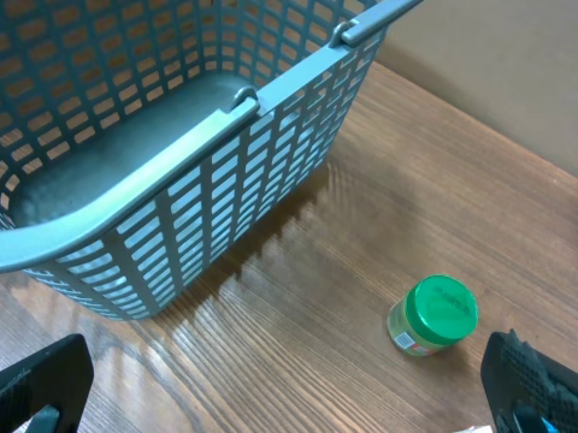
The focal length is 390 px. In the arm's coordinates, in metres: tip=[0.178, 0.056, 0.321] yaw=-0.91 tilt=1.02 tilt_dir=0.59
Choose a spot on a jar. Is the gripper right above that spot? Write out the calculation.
Jar: pixel (434, 316)
Where the gripper would land: below the image
Gap right in the image ≈ 0.174 m
Gap up in the image ≈ 0.097 m
Image right, in the arm's axes = (cos(yaw), sin(yaw)) = (cos(-0.91), sin(-0.91)) = (0.614, -0.790)
Image up, in the arm's axes = (-sin(yaw), cos(yaw)) = (0.790, 0.614)
Move = gap right × image right + gap up × image up = 0.174 × (0.614, -0.790) + 0.097 × (0.790, 0.614) = (0.183, -0.078) m
Goal = tip + move = (0.178, 0.056) + (0.183, -0.078) = (0.361, -0.022) m
Distance to move = √(0.183² + (-0.078)²) = 0.199 m
Lined up (within 0.02 m)? 0.199 ≥ 0.02, so no
